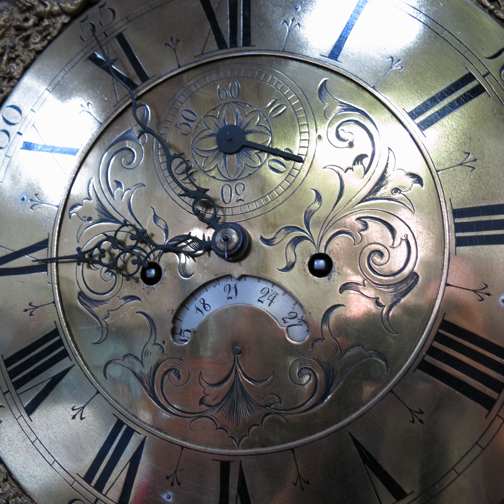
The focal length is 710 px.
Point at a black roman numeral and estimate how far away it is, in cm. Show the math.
Pixel: (450, 104)
Opposite edges: (414, 121), (478, 82)
Span in the image = sqrt((478 - 414)**2 + (121 - 82)**2) = 75 px
Physical span ~ 3.3 cm
Depth = focal length * physical span / span in the image = 710 * 3.3 / 75 = 31.2 cm
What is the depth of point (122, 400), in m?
0.341
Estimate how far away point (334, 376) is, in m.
0.317
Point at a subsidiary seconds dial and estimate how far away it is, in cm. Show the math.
Pixel: (253, 121)
Opposite edges: (182, 87), (297, 186)
Span in the image = sqrt((297 - 182)**2 + (186 - 87)**2) = 152 px
Physical span ~ 7.2 cm
Depth = focal length * physical span / span in the image = 710 * 7.2 / 152 = 33.6 cm
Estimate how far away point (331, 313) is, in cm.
31.9
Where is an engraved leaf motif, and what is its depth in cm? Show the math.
Pixel: (238, 402)
Opposite edges: (200, 405), (276, 394)
Span in the image = sqrt((276 - 200)**2 + (405 - 394)**2) = 77 px
Physical span ~ 3.5 cm
Depth = focal length * physical span / span in the image = 710 * 3.5 / 77 = 32.3 cm
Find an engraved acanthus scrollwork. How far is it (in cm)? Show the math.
Pixel: (363, 212)
Opposite edges: (325, 79), (391, 333)
Span in the image = sqrt((391 - 325)**2 + (333 - 79)**2) = 262 px
Physical span ~ 11.8 cm
Depth = focal length * physical span / span in the image = 710 * 11.8 / 262 = 32.0 cm
